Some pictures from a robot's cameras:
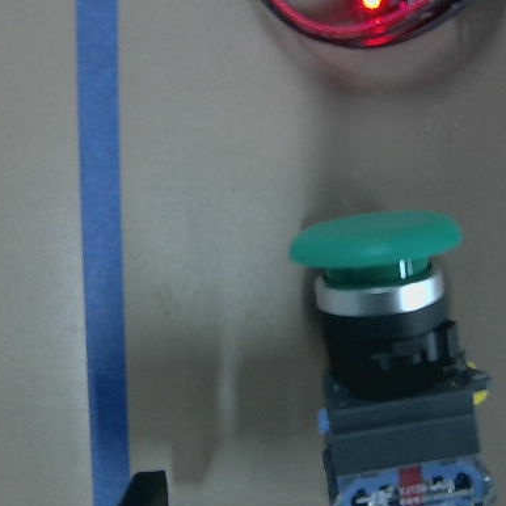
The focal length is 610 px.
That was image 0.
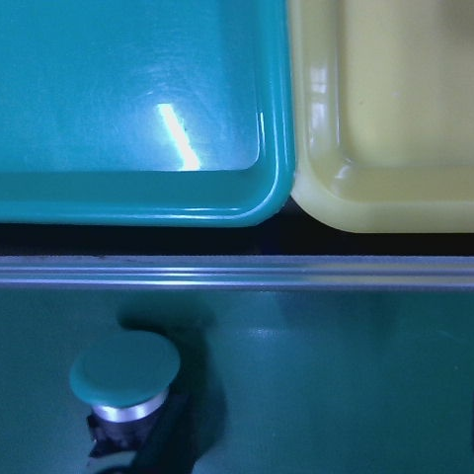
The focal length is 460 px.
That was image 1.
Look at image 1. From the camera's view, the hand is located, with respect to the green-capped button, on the right.
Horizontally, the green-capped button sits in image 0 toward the right.
